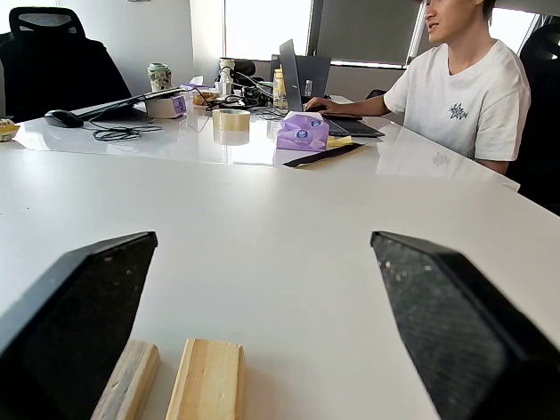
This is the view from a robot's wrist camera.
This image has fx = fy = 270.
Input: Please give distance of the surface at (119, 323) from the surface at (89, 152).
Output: 55.4 cm
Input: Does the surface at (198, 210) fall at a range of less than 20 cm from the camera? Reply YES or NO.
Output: NO
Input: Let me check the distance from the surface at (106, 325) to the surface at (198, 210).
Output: 28.0 cm
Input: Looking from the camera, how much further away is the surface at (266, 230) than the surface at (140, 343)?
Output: 15.7 cm
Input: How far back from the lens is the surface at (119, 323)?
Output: 7.4 cm
